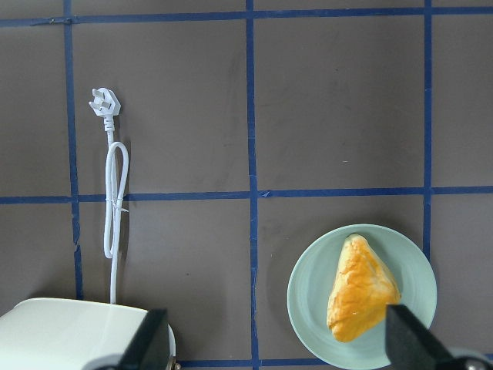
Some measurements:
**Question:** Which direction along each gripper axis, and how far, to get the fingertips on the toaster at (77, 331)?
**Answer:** 212 mm left, then 141 mm down, then 242 mm forward.

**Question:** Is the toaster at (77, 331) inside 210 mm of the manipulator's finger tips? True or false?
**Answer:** False.

